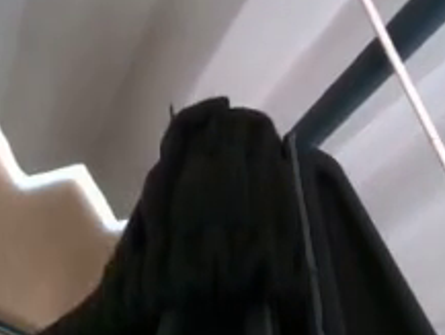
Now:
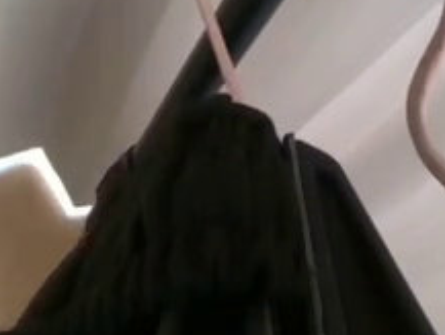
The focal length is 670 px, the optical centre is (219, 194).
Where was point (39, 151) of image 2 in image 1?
[82, 167]
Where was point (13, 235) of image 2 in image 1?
[60, 242]
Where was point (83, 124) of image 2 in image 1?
[133, 136]
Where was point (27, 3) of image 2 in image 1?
[93, 22]
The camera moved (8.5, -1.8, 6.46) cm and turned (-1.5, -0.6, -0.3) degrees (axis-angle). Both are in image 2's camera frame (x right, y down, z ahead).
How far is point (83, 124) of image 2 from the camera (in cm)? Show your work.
Same point in image 1: (133, 136)
Lens distortion: small
With the camera's turn undone = (133, 136) rotated by (1.5, 0.6, 0.3) degrees = (140, 118)
Parallax in x = 140 - 83 = 57 px
Pixels from centre = 140 - 219 = -79 px
Depth = (focal length * move right - pixels from centre * move ahead) / parallax = (670 * 8.5 - (-79) * 6.46) / 57 = (5695 - (-510.34)) / 57 = 6205.34 / 57 = 108.9 cm
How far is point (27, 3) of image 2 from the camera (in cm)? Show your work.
Same point in image 1: (93, 22)
Lens distortion: small
With the camera's turn undone = (93, 22) rotated by (1.5, 0.6, 0.3) degrees = (100, 3)
Parallax in x = 100 - 27 = 73 px
Pixels from centre = 100 - 219 = -119 px
Depth = (focal length * move right - pixels from centre * move ahead) / parallax = (670 * 8.5 - (-119) * 6.46) / 73 = (5695 - (-768.74)) / 73 = 6463.74 / 73 = 88.5 cm
